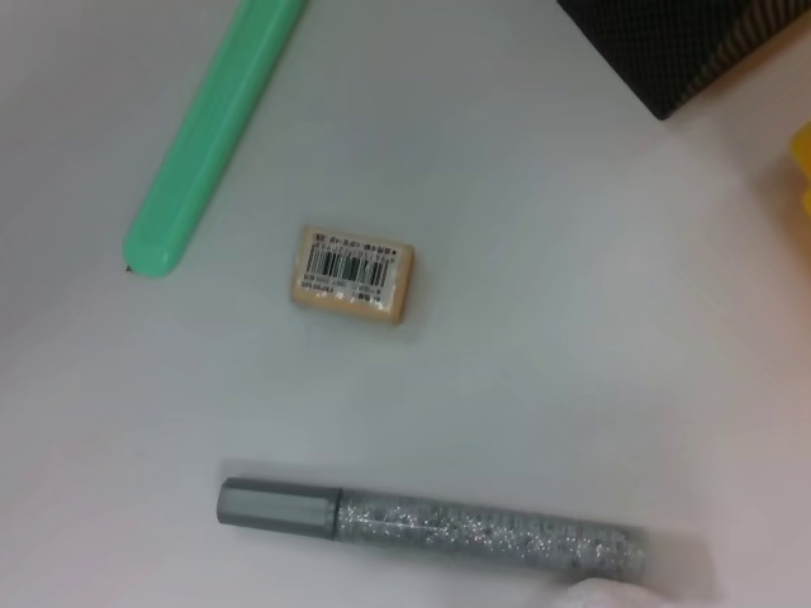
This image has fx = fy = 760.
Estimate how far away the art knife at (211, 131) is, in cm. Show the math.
Real size ~ 1.8 cm
Opposite edges: (184, 118), (237, 144)
Apparent size = sqrt((237 - 184)**2 + (144 - 118)**2) = 59 px
Depth = focal length * real size / apparent size = 760 * 1.8 / 59 = 23.2 cm
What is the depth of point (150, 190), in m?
0.229
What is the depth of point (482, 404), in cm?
21.7
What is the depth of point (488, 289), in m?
0.221
